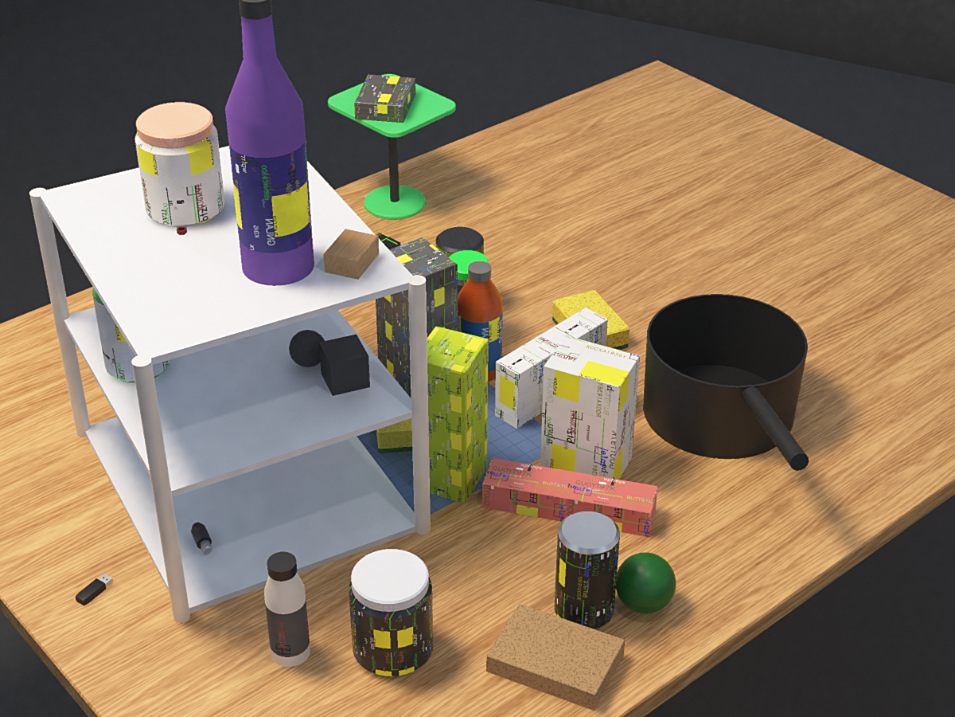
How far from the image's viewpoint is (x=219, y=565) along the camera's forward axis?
174.1 centimetres

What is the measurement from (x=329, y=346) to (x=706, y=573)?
50.0 cm

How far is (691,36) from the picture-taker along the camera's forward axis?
458.0cm

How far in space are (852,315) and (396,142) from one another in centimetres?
72.5

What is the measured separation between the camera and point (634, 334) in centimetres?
212.2

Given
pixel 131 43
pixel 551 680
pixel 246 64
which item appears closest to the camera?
pixel 246 64

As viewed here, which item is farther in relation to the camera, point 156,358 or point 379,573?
point 379,573

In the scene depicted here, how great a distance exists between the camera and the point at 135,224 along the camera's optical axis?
5.517 feet

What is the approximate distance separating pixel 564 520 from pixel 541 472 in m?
0.193

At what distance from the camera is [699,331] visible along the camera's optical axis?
202.5 centimetres

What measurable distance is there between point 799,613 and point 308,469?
1.152 metres

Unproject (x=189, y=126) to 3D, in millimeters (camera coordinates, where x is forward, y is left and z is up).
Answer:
(1628, 307, 247)

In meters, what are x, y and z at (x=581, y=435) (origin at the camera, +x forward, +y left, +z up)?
(1.830, -0.124, -0.092)

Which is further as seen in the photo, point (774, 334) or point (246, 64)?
point (774, 334)

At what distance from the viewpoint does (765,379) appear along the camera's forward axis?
2033 millimetres

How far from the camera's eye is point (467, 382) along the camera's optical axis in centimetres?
173.8

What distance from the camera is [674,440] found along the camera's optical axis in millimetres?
1922
